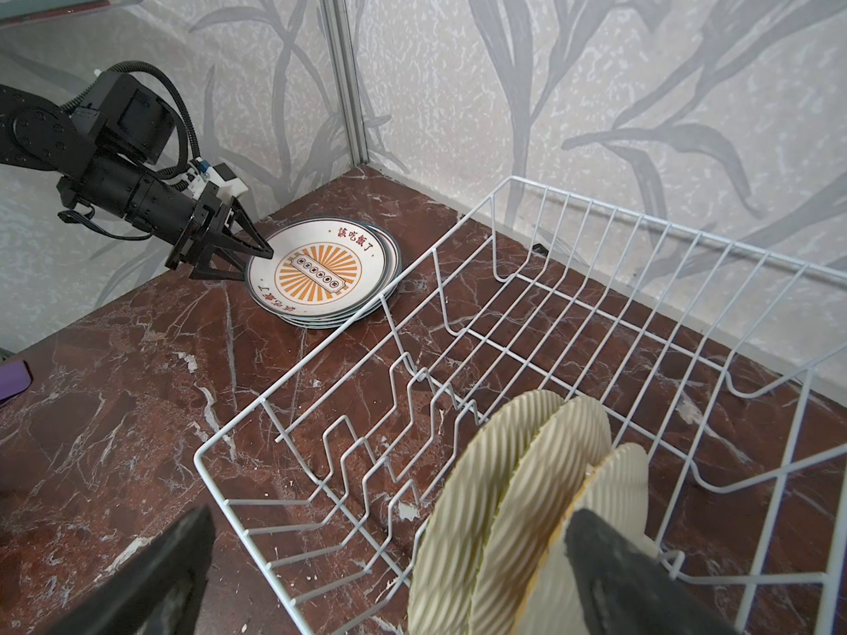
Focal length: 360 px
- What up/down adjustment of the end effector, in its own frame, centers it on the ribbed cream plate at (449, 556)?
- The gripper should go 3.7 inches down.
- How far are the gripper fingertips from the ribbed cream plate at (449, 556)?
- The gap is 4.4 inches.
